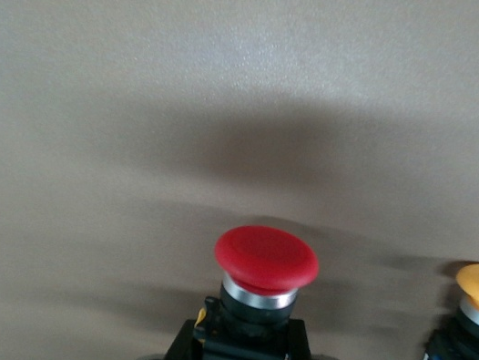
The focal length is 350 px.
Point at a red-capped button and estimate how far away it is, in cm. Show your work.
Location: (270, 262)
Edges: (218, 260), (317, 260)
Size in pixels = 317 - 218 = 99 px
Real size ~ 3.6 cm
Distance from the camera = focal length * real size / size in pixels = 350 * 3.6 / 99 = 12.7 cm
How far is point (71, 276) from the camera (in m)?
0.182
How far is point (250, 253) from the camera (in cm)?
12.5
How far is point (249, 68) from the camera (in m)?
0.149
